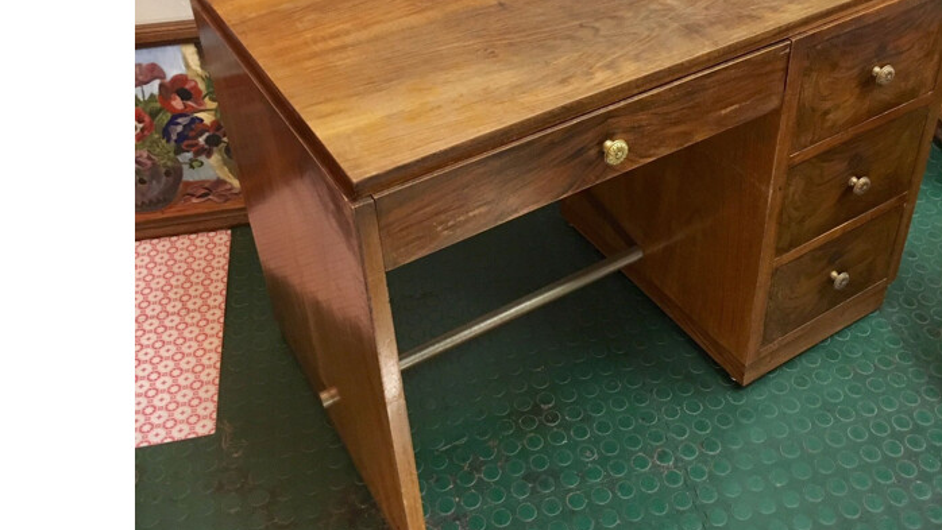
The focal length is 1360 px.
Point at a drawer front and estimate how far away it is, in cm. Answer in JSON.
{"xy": [574, 157], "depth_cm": 169.4}
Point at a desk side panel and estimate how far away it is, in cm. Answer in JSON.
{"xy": [323, 290], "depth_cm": 185.5}
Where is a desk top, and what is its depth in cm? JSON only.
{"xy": [547, 10], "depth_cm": 183.3}
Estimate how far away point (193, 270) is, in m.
2.489
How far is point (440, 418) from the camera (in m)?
2.199
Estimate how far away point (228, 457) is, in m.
2.138
